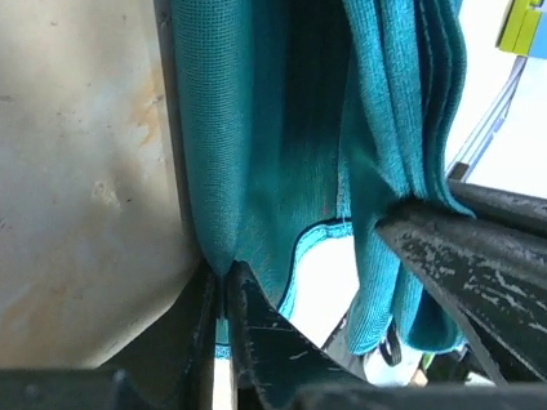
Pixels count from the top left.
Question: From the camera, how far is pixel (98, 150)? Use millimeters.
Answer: 96

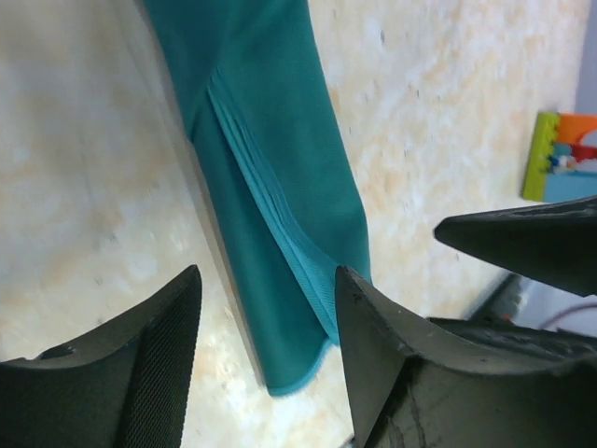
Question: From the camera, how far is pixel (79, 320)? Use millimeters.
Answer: 161

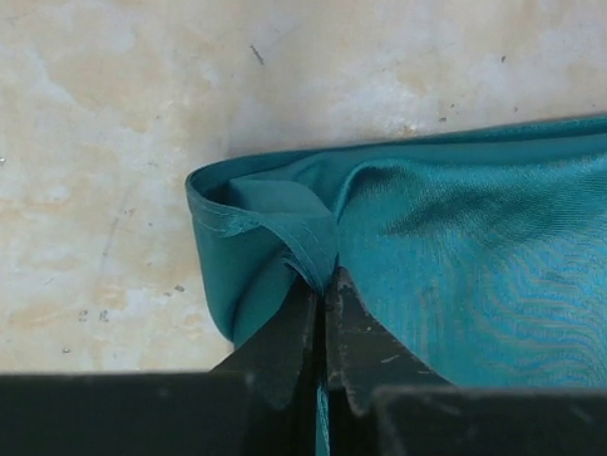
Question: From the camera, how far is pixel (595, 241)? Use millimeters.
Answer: 200

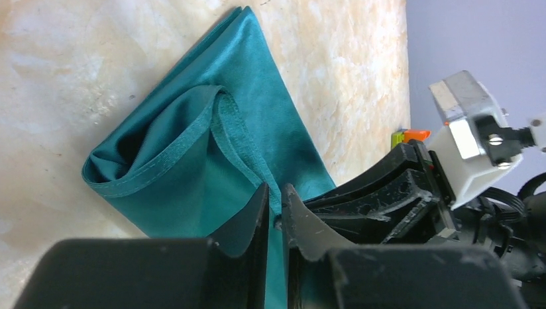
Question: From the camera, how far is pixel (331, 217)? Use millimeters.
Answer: 219

